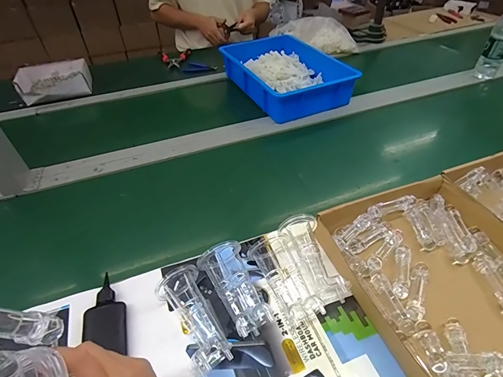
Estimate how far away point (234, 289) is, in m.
0.42
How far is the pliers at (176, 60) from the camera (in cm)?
120.1
